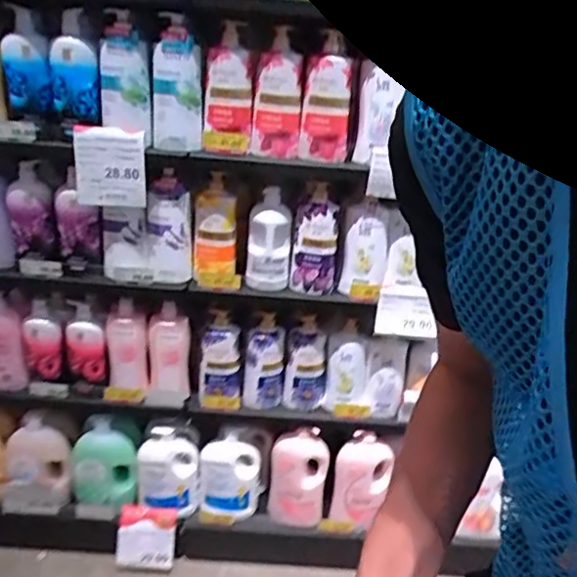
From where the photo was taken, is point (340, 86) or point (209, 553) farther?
point (209, 553)

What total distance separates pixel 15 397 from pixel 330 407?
0.845 meters

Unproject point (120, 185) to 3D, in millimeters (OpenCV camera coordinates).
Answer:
(-352, -217, 1204)

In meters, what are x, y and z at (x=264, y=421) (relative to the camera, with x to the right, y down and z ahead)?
(-0.066, 0.367, 1.574)

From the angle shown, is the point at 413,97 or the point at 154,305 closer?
the point at 413,97

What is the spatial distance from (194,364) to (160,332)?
0.132 metres

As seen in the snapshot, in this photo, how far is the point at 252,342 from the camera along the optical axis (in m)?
1.402

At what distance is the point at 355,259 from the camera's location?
1310 mm

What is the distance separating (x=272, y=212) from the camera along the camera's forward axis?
1254 millimetres

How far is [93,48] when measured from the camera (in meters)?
1.118

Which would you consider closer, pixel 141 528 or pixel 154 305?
pixel 154 305

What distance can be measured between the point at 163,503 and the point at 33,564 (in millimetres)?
391

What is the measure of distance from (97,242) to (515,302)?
1.146 m

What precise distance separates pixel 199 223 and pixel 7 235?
0.511 m

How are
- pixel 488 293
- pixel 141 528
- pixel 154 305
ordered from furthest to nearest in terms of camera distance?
pixel 141 528, pixel 154 305, pixel 488 293

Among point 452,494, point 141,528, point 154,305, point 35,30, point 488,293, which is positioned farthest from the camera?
point 141,528

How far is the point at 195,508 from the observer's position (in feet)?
5.133

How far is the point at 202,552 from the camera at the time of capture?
1.585 metres

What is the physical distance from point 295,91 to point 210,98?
174 mm

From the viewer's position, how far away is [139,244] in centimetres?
129.8

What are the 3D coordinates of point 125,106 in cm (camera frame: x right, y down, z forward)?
(-32.5, -36.4, 114.3)

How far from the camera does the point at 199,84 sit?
1.159 metres

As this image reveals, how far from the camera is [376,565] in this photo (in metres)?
0.402
